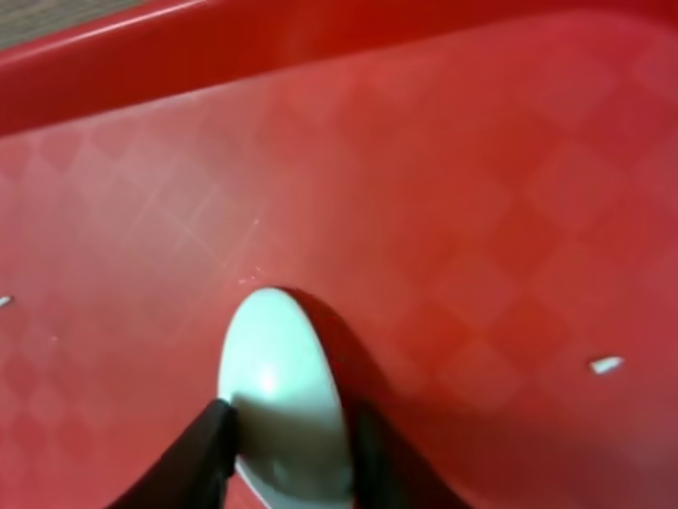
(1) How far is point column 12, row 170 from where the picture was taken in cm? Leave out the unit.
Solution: 11.5
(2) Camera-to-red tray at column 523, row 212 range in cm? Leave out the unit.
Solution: 8.8
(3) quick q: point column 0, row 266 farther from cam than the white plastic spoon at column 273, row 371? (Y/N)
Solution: Y
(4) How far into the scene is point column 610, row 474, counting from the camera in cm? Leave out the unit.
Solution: 8.8
